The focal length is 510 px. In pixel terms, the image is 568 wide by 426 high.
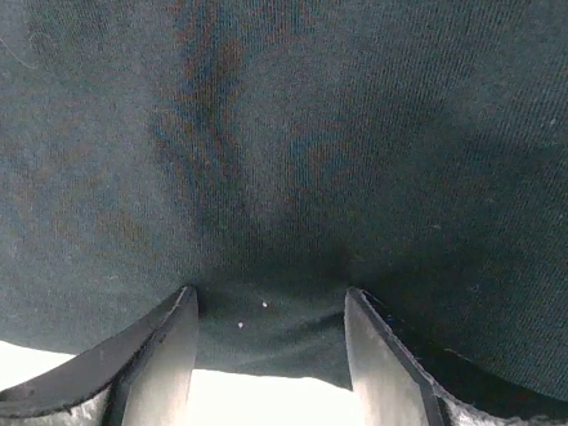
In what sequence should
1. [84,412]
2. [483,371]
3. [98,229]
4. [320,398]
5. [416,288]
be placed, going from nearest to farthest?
1. [84,412]
2. [483,371]
3. [416,288]
4. [98,229]
5. [320,398]

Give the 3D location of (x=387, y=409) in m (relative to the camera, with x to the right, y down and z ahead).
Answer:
(0.019, 0.036, 0.092)

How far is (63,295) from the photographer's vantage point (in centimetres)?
16.2

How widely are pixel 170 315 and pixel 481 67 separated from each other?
83 mm

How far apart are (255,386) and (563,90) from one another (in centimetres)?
16.6

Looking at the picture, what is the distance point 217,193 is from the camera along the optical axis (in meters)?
0.131

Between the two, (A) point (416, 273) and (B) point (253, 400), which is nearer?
(A) point (416, 273)

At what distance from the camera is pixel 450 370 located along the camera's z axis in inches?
3.33

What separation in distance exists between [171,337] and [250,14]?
0.228 feet

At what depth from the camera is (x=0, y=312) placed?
0.563 ft

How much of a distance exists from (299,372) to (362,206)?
0.072 meters

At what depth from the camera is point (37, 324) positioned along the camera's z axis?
17.1cm

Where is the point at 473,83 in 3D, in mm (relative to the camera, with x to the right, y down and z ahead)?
(36, -25, 97)

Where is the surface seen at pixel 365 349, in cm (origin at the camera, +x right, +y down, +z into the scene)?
(1.8, 3.1, 11.4)

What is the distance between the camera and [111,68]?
120 millimetres

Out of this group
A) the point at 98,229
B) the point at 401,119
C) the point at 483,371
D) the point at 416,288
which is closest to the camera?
the point at 483,371

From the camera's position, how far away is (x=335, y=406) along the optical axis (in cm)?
20.1

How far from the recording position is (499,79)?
96mm

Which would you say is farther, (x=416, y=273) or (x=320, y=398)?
(x=320, y=398)

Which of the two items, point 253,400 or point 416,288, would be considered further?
point 253,400

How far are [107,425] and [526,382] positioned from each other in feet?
0.346

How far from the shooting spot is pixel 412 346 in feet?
0.317

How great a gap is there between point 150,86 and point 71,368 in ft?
0.217
